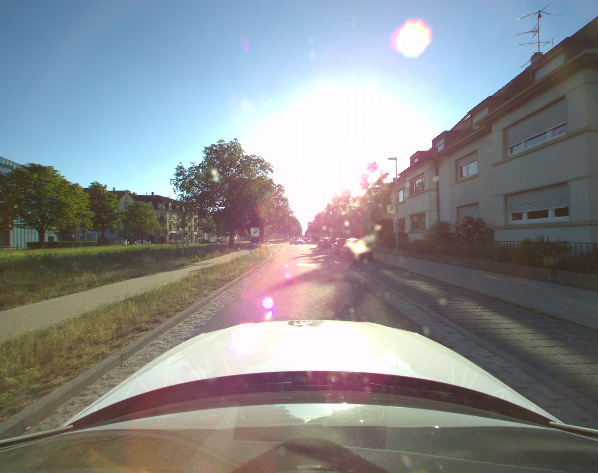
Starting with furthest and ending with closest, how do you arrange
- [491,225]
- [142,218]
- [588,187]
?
[142,218] > [491,225] > [588,187]

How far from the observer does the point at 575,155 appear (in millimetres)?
7607

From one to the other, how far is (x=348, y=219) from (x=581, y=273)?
4414 centimetres

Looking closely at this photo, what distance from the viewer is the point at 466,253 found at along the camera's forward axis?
12.2 metres

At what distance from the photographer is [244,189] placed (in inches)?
879

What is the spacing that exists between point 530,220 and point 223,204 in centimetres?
2245

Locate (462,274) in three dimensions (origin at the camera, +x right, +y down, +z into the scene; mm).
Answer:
(5858, 1405, 8203)

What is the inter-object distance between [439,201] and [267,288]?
593 inches

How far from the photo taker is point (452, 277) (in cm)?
774

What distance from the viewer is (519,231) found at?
9.67 metres

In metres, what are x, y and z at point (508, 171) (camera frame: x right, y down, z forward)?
(9.28, -2.84, 10.11)

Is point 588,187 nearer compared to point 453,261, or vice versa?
point 588,187

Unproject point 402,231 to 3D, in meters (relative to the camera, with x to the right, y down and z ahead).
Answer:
(9.10, -0.28, 20.60)

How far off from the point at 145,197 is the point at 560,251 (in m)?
93.9

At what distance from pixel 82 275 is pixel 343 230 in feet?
108

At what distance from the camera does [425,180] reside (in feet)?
55.4

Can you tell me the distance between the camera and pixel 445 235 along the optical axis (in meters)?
15.5

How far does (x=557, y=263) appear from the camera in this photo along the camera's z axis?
633 cm

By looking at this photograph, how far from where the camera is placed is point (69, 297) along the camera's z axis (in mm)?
5777

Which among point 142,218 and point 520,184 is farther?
point 142,218

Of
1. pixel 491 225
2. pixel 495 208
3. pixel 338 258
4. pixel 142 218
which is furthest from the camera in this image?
pixel 142 218

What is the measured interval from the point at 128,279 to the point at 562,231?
51.3 ft

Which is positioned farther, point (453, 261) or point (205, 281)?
point (453, 261)
